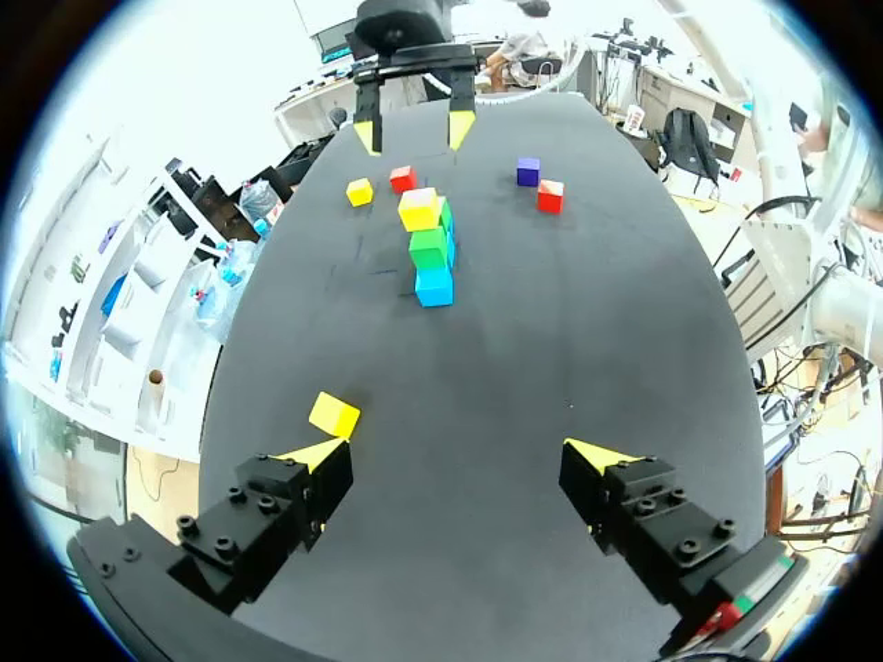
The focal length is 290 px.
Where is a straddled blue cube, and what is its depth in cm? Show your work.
Location: (433, 286)
Endpoints: (415, 287), (453, 287)
Span in the image = 453 − 415 = 38 px
Actual span ≈ 3.5 cm
Distance from the camera = focal length × actual span ÷ span in the image = 290 × 3.5 ÷ 38 = 26.7 cm
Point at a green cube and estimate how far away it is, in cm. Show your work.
Location: (428, 247)
Endpoints: (409, 247), (446, 247)
Span in the image = 446 − 409 = 37 px
Actual span ≈ 3.4 cm
Distance from the camera = focal length × actual span ÷ span in the image = 290 × 3.4 ÷ 37 = 26.6 cm
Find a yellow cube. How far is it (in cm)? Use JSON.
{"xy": [335, 417], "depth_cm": 22.4}
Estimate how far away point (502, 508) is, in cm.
19.8
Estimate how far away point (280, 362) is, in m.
0.30
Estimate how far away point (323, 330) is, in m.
0.31
